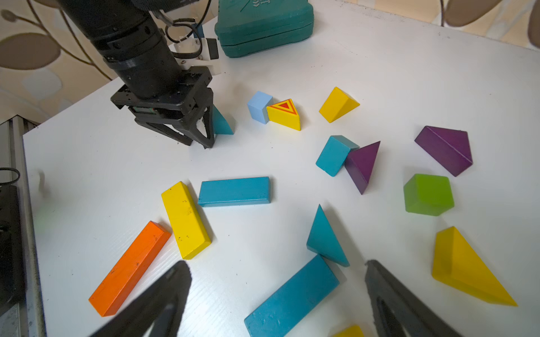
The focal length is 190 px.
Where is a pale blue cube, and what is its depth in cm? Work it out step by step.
Pixel: (258, 107)
Opposite edges: (257, 120), (261, 92)
Apparent size = √((261 − 257)² + (120 − 92)²) = 28 px
True size ≈ 4.2 cm
Distance from the camera = focal length × true size ÷ apparent size = 190 × 4.2 ÷ 28 = 28.5 cm
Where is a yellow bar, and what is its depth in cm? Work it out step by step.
Pixel: (185, 220)
Opposite edges: (171, 187), (198, 253)
Apparent size = √((198 − 171)² + (253 − 187)²) = 71 px
True size ≈ 9.2 cm
Distance from the camera = focal length × true size ÷ apparent size = 190 × 9.2 ÷ 71 = 24.6 cm
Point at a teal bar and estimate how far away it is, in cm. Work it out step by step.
Pixel: (234, 191)
Opposite edges: (199, 194), (270, 190)
Apparent size = √((270 − 199)² + (194 − 190)²) = 71 px
True size ≈ 9.2 cm
Distance from the camera = focal length × true size ÷ apparent size = 190 × 9.2 ÷ 71 = 24.6 cm
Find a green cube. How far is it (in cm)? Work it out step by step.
Pixel: (427, 193)
Opposite edges: (426, 214), (431, 175)
Apparent size = √((431 − 426)² + (214 − 175)²) = 39 px
True size ≈ 3.9 cm
Distance from the camera = focal length × true size ÷ apparent size = 190 × 3.9 ÷ 39 = 19.0 cm
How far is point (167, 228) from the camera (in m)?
0.24
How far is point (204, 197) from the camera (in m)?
0.24
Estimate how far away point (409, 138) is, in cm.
25.1
